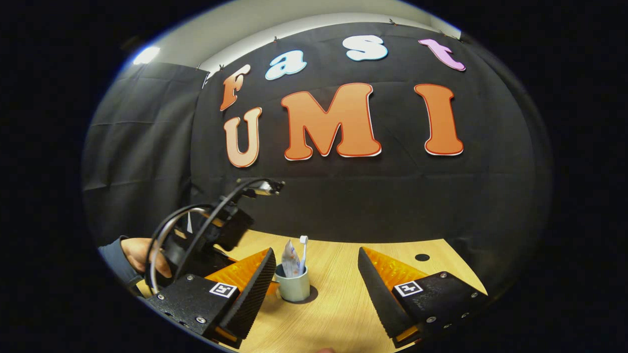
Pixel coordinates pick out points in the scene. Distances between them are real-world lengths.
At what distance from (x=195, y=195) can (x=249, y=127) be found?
607 mm

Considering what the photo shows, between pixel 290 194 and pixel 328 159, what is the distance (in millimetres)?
227

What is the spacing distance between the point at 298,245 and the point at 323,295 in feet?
1.036

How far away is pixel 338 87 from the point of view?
0.508 meters

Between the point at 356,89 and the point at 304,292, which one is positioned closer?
the point at 304,292

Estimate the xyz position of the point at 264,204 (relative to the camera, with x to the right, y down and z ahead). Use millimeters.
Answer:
(-231, 148, 700)

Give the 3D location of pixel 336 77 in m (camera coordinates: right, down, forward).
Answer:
(0.086, -0.444, 0.508)

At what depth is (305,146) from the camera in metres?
0.579

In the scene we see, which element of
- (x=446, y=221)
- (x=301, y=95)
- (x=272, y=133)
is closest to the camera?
(x=446, y=221)

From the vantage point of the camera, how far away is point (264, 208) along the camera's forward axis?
0.702 m

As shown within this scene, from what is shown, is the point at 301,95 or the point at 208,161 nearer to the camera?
the point at 301,95

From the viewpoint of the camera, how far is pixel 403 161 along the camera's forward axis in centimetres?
46.5

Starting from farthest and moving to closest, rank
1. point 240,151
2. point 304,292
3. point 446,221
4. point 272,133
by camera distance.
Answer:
1. point 240,151
2. point 272,133
3. point 446,221
4. point 304,292

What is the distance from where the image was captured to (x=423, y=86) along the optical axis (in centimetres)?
38.8

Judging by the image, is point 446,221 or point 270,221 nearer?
point 446,221

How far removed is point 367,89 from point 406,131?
21.6cm

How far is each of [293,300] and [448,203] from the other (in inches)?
23.58

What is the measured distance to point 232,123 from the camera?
73.3 centimetres

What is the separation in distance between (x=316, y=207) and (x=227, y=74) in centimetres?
113.9

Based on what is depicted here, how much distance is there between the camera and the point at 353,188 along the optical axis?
54.2 cm

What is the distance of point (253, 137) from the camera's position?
2.242 feet

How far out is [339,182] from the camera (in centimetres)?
55.7

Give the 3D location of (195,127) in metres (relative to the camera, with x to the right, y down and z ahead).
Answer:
(-0.815, -0.391, 0.821)
